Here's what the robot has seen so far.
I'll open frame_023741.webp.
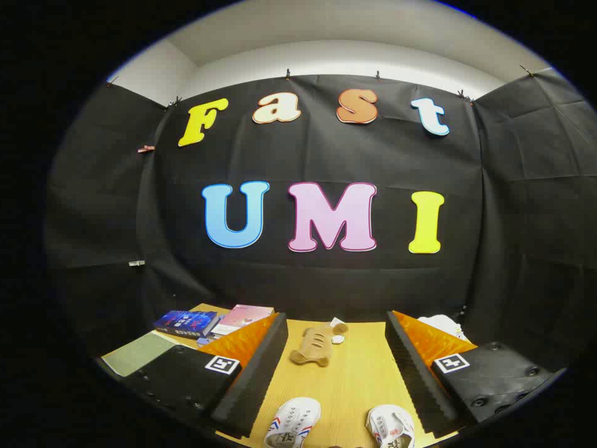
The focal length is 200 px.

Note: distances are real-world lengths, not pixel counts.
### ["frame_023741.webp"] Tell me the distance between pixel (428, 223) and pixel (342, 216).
14.6 inches

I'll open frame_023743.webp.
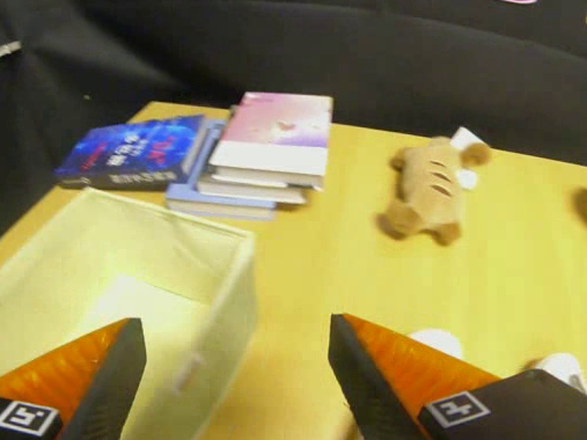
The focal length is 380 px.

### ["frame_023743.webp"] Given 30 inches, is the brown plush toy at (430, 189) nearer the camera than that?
yes

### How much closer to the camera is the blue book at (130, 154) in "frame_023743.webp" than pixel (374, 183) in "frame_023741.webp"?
7.9 inches

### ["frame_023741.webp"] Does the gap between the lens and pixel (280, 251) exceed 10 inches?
yes

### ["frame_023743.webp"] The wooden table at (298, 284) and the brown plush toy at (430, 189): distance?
9.2 inches

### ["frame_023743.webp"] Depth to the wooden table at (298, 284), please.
18.1 inches

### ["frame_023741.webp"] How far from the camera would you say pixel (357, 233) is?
30.9 inches

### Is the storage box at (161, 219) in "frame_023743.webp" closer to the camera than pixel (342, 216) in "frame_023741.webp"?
yes

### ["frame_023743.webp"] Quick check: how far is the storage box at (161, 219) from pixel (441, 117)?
25.4 inches

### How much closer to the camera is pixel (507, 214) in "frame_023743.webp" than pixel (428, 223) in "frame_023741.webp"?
7.3 inches

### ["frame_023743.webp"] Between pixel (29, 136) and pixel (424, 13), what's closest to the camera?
pixel (424, 13)

